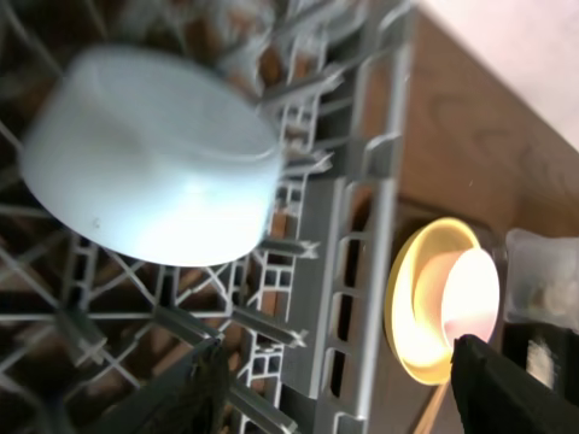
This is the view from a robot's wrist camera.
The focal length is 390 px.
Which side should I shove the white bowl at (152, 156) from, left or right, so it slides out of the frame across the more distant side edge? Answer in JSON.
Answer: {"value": "left"}
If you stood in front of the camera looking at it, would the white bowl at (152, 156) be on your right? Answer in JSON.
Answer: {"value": "yes"}
